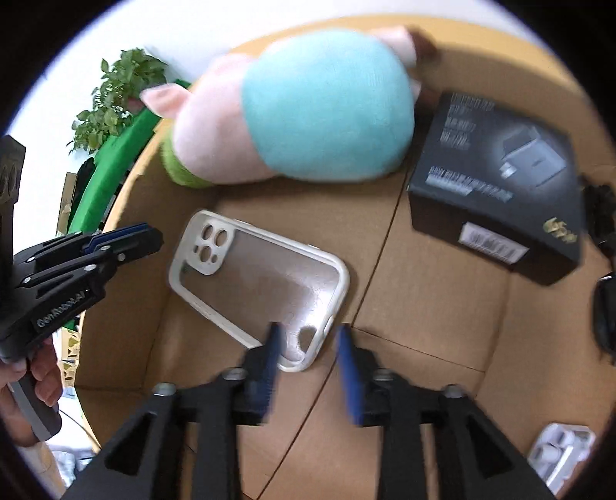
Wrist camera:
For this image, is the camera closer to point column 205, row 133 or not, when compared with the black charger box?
no
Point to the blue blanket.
not visible
